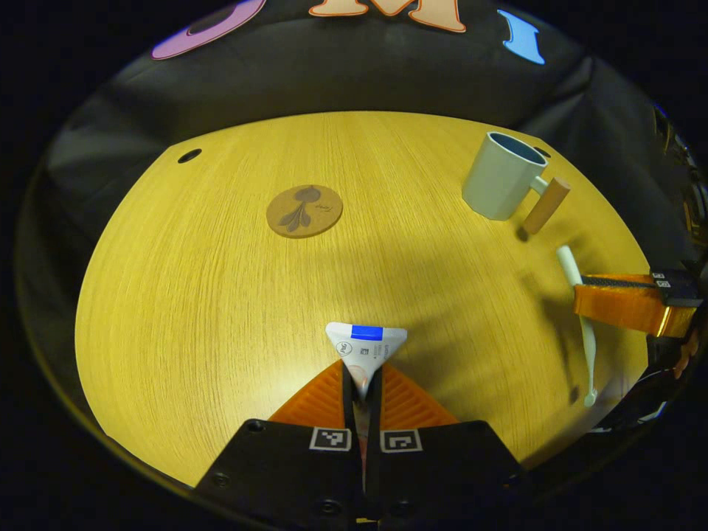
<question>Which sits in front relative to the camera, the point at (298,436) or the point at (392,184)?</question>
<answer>the point at (298,436)</answer>
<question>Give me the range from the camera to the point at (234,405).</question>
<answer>~128 mm</answer>
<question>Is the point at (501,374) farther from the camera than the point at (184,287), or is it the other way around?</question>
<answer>the point at (184,287)</answer>
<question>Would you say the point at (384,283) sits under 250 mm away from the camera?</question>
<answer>yep</answer>
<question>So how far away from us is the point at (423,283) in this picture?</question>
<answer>~184 mm</answer>
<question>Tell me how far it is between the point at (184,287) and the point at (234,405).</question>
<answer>~126 mm</answer>
